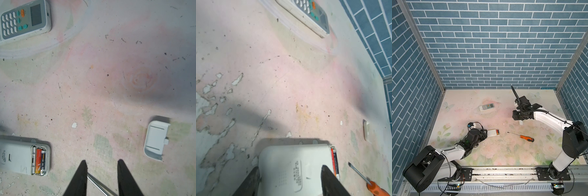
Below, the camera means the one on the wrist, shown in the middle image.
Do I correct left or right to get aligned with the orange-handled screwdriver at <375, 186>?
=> right
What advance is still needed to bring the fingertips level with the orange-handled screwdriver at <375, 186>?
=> 8.3 centimeters
